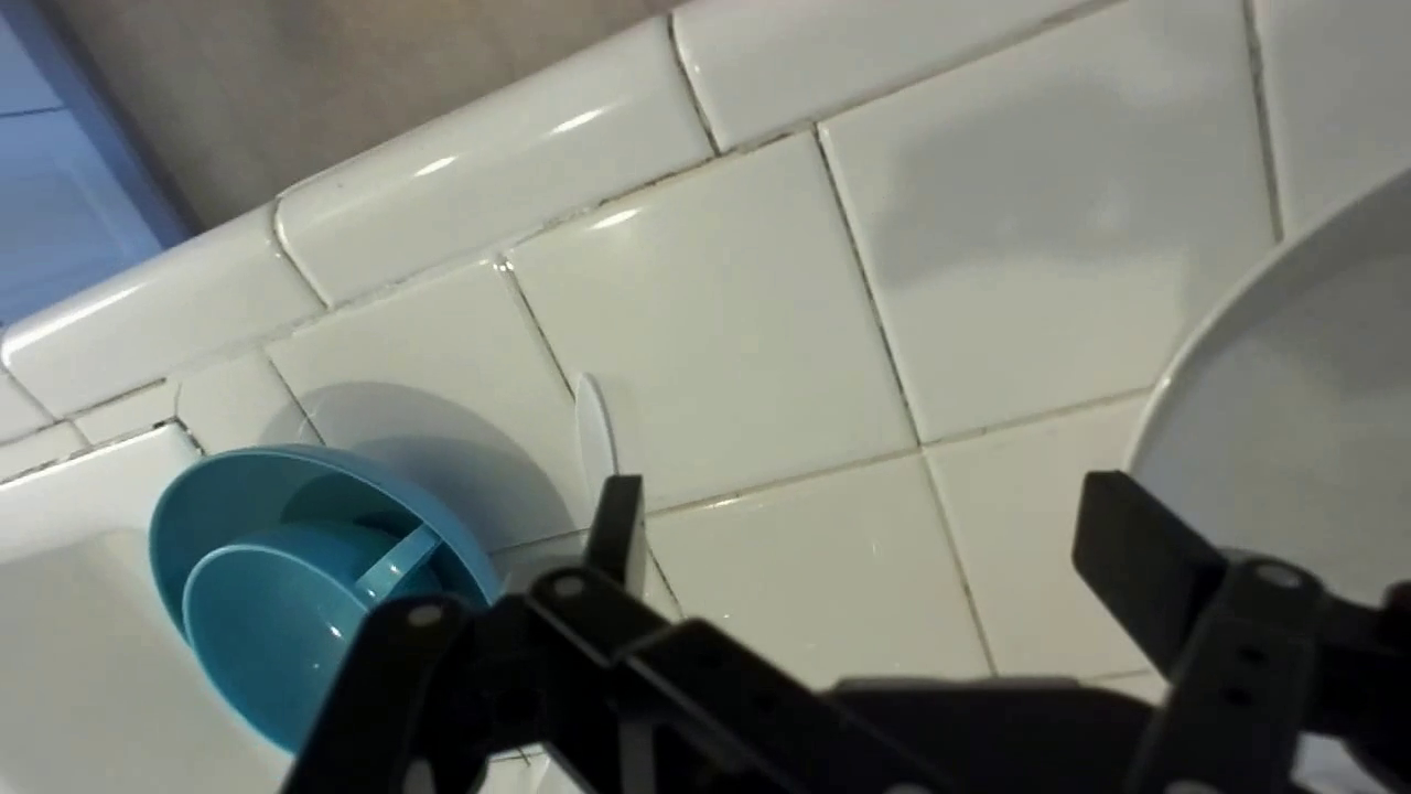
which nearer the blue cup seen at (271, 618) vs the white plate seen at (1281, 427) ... white plate
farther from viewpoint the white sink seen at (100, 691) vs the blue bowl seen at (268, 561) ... white sink
